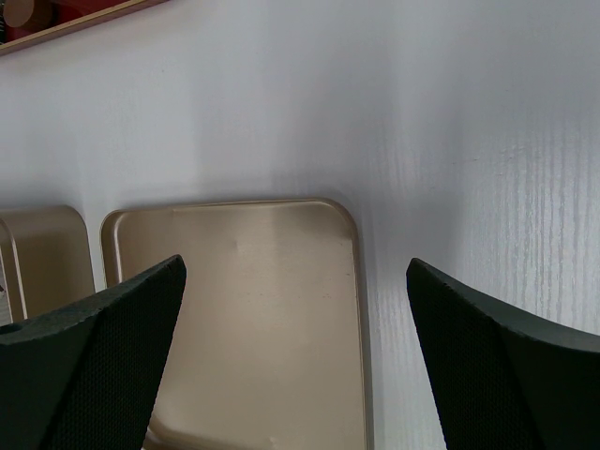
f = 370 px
Q: In this wrist-cam shot, is the tan round chocolate on the left or the right side of the fingers?
A: Left
Q: What is the forward (approach-axis) distance from the jaw tips to the tan round chocolate? A rough figure will do. Don't use digits.
A: One hundred eighty-four millimetres
